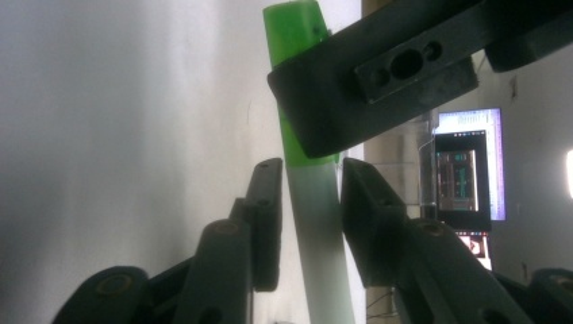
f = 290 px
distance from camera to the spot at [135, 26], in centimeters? The spot at [135, 26] appears at a camera distance of 9.8 centimeters.
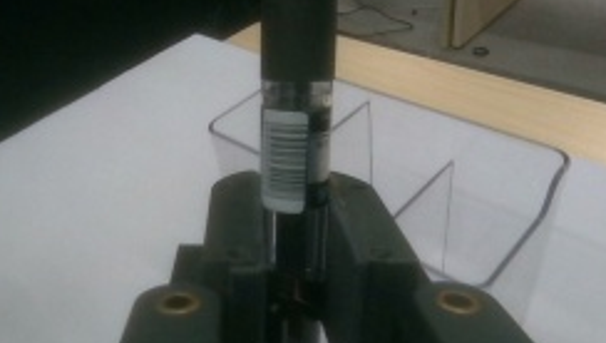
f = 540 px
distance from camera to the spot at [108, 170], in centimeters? The spot at [108, 170] appears at a camera distance of 38.4 centimeters.
